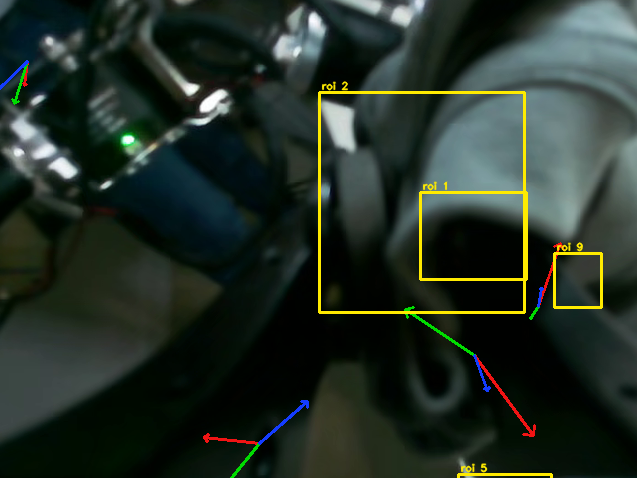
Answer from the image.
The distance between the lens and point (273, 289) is 8.1 cm.
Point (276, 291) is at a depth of 8.0 cm.
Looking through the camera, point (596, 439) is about 5.4 cm away.
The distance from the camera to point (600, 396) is 5.2 cm.
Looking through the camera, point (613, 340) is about 6.1 cm away.
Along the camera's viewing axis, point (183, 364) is 6.6 cm out.
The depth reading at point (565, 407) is 6.0 cm.
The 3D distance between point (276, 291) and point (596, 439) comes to 4.8 cm.
